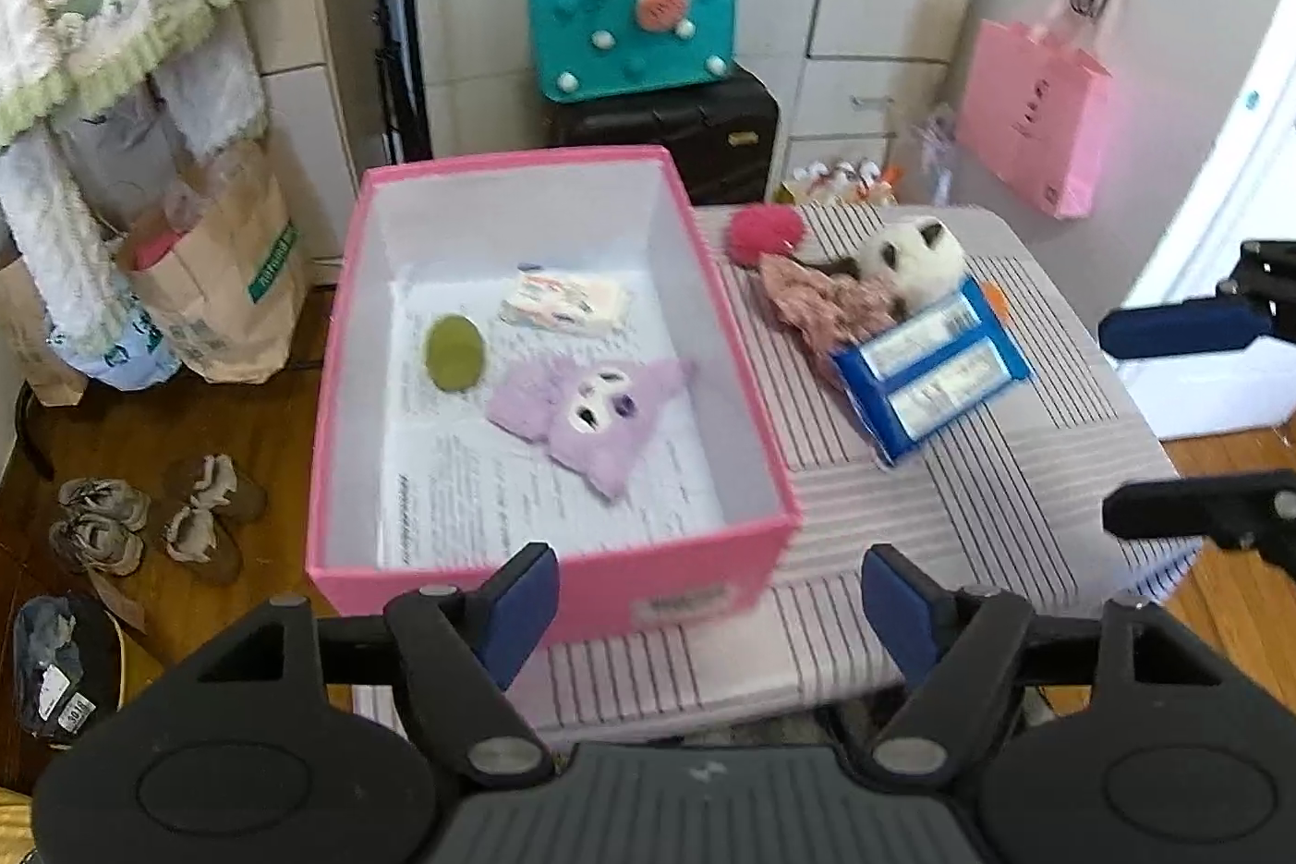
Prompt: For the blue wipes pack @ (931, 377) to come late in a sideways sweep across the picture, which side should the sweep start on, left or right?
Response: left

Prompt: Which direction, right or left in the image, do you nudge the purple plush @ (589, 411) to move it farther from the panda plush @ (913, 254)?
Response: left

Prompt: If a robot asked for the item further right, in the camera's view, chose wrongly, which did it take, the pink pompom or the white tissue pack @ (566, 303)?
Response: the white tissue pack

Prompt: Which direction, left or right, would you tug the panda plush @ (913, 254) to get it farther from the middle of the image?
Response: right

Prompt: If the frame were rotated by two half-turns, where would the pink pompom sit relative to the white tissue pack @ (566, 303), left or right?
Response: right

